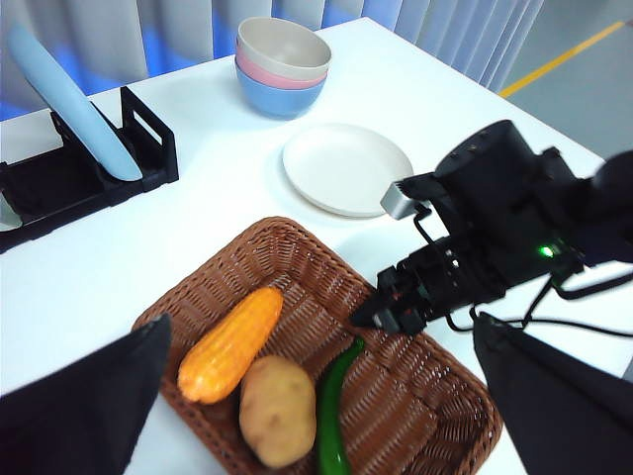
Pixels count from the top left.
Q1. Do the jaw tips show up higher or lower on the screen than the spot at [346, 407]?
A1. higher

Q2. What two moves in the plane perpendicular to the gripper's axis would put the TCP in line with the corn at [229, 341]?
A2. left: 8.5 centimeters; down: 16.0 centimeters

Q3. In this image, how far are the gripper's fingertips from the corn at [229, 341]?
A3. 29.8 centimeters

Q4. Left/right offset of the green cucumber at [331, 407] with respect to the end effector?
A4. right: 0.7 centimeters

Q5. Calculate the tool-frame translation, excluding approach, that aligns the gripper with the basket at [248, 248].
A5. left: 7.9 centimeters; down: 10.5 centimeters

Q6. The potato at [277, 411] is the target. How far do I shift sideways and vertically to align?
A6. left: 3.8 centimeters; down: 19.3 centimeters

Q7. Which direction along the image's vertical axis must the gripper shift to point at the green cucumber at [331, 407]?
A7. down

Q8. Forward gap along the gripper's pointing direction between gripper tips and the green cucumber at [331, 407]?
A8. 21.9 centimeters

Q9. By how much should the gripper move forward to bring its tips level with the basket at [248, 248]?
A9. 32.5 centimeters

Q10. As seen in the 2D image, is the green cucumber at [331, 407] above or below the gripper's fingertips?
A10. below

